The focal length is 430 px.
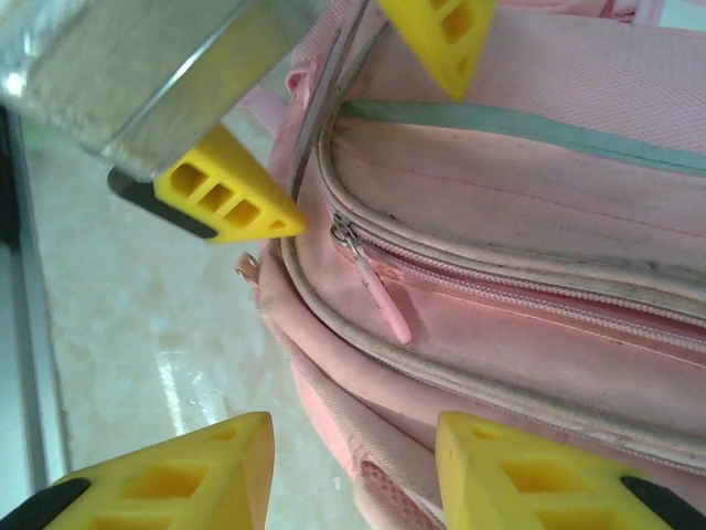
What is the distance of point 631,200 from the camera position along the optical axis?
0.130m

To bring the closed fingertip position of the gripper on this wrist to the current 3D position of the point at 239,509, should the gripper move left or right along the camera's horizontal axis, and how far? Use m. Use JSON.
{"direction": "left", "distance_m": 0.019}

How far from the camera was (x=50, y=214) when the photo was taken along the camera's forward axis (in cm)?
29.3

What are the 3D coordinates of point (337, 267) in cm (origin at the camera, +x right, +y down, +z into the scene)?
(-0.7, 0.1, 16.7)

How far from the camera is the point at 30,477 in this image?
21.2 cm

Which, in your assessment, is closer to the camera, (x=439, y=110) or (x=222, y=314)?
(x=439, y=110)

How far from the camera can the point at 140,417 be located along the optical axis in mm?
222

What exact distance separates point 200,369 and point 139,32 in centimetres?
20.5

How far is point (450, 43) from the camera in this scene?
5.19 inches

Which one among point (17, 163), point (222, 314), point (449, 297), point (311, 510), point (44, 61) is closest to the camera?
point (44, 61)

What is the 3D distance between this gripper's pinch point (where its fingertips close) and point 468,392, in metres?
0.052

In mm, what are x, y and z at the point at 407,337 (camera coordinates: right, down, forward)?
(18, 24, 146)

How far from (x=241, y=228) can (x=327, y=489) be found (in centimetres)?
12.8

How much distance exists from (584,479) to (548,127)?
120 mm

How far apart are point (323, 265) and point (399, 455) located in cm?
7.4

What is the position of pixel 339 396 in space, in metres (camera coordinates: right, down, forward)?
(-0.006, 0.048, 0.158)

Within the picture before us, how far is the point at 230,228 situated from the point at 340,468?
4.93 inches

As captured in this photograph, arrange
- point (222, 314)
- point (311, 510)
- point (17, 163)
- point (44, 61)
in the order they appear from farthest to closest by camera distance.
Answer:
1. point (17, 163)
2. point (222, 314)
3. point (311, 510)
4. point (44, 61)

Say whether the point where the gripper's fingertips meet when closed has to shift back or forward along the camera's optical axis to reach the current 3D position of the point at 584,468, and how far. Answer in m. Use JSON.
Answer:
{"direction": "back", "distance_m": 0.027}

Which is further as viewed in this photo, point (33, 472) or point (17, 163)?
point (17, 163)

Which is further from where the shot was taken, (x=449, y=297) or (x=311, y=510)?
(x=311, y=510)

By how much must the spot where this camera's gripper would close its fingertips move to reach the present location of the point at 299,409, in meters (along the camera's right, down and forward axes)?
(-0.029, 0.037, 0.122)

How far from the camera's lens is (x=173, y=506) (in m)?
0.058

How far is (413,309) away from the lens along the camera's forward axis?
0.493 ft

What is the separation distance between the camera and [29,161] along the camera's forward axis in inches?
12.60

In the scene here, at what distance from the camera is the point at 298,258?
173 millimetres

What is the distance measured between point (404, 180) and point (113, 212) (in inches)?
8.83
